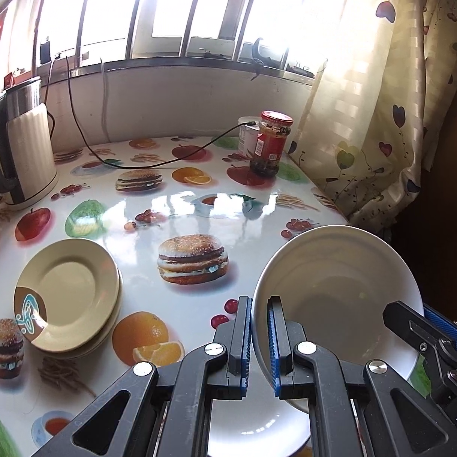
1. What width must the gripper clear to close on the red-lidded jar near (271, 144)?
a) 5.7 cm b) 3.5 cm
a
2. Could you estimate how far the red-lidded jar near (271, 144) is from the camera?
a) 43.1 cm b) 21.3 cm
a
